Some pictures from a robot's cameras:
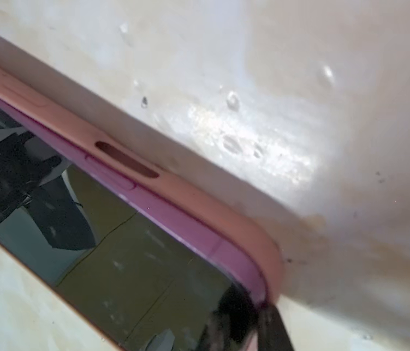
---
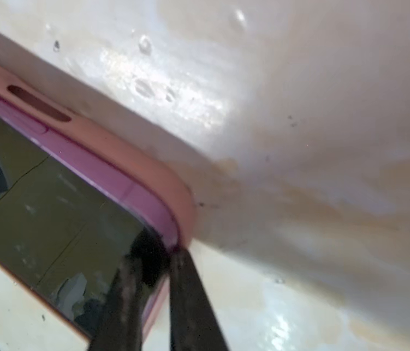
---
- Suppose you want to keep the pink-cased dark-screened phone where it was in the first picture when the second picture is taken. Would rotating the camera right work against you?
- Yes.
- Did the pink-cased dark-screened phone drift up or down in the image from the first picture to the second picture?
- Up.
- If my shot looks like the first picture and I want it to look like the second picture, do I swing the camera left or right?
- Right.
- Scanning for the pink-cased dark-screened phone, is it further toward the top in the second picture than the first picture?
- Yes.
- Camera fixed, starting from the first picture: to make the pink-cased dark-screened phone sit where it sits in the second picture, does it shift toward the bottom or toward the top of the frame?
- Toward the top.
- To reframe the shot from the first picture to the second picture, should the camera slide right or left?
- Right.
